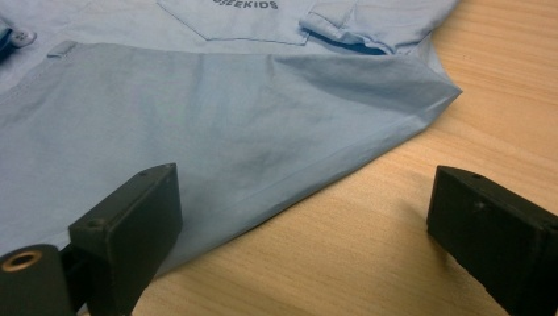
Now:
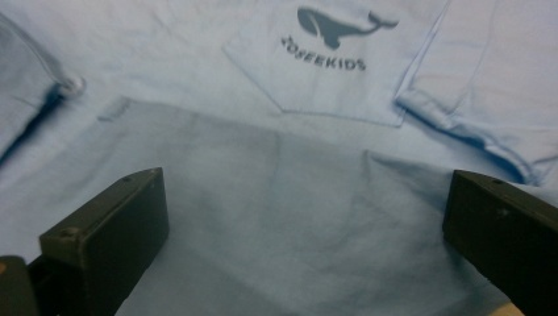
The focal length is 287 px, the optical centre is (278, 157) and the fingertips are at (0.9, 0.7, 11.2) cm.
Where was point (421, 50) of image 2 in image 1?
out of view
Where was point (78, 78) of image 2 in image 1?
[29, 31]
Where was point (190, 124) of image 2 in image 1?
[129, 55]
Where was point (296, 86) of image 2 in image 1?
[218, 22]
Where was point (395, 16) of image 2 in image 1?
out of view
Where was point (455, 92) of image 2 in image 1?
[342, 10]
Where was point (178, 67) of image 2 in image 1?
[119, 18]
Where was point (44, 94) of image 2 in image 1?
out of view
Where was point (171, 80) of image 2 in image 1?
[113, 28]
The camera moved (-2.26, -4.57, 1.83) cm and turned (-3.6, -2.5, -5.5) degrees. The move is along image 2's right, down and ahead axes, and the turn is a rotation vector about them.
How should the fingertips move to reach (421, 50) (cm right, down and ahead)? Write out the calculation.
Same point in image 1: out of view, so can't triangulate
Depth by eye ≈ 13.1 cm
Right of the camera = (x − centre x) × depth / focal length = (421 − 278) × 13.1 / 287 = 6.5 cm
Down from the camera = (y − centre y) × depth / focal length = (50 − 157) × 13.1 / 287 = -4.9 cm
From the fingertips = (right, down, depth) − fingertips = (6.5, -4.9, 13.1) − (0.9, 0.7, 11.2) = (5.6, -5.6, 1.9) cm
If I closed now, would that point be between the fingertips? no
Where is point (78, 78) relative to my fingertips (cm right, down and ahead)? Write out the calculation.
Same point in image 1: (29, 31)
Lens distortion: small
Without the rotation = (29, 31) rotated by (3.6, 2.5, 5.5) degrees = (56, -9)
Parallax in y = -9 − 78 = -87 px
Pixels from centre = -9 − 157 = -166 px
Depth = (focal length × move down − pixels from centre × move ahead) / parallax = (287 × (-4.57) − (-166) × 1.83) / (-87) = (-1311.59 − (-303.78)) / (-87) = -1007.81 / (-87) = 11.6 cm
Right of the camera = (x − centre x) × depth / focal length = (78 − 278) × 11.6 / 287 = -8.1 cm
Down from the camera = (y − centre y) × depth / focal length = (78 − 157) × 11.6 / 287 = -3.2 cm
From the fingertips = (right, down, depth) − fingertips = (-8.1, -3.2, 11.6) − (0.9, 0.7, 11.2) = (-9.0, -3.9, 0.4) cm
If I closed now, would that point be between the fingertips? no
